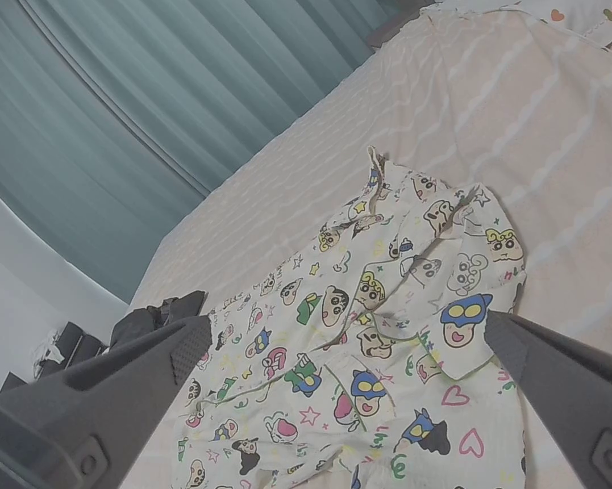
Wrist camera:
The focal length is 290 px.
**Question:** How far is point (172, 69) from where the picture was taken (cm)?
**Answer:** 141.1

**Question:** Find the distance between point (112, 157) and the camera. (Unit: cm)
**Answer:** 174.1

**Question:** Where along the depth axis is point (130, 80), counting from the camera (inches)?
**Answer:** 56.5

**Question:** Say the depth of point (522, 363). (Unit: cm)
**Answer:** 7.3

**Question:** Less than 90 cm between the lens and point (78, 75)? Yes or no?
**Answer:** no

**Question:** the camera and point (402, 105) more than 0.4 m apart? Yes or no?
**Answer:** yes

